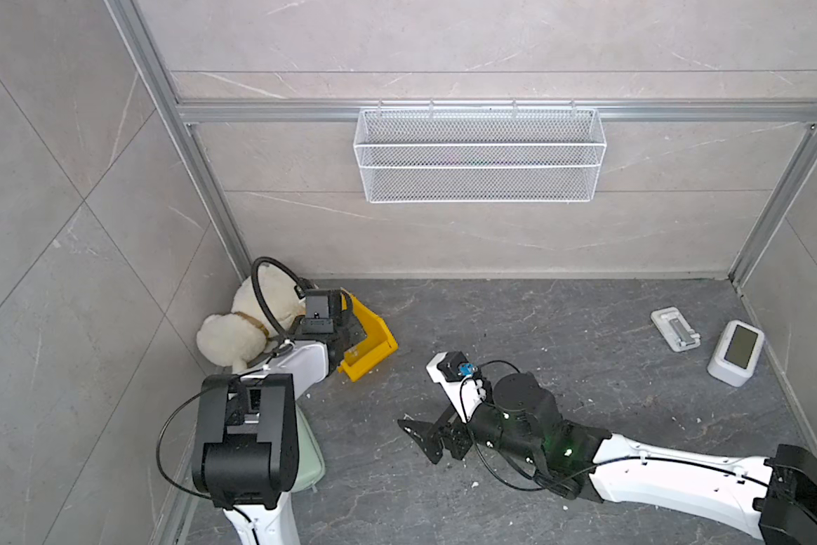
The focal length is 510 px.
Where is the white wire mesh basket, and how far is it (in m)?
(408, 161), 0.905 m
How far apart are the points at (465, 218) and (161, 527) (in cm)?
84.1
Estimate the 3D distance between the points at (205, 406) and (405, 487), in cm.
44.9
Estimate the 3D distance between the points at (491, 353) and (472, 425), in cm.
42.5
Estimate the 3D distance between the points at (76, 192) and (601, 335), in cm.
96.0
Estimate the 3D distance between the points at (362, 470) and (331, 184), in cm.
58.6
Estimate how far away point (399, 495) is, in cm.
89.9
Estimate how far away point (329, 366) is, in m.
0.765
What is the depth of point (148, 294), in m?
0.888
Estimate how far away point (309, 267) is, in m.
1.251
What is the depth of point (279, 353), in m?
0.686
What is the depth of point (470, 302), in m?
1.186
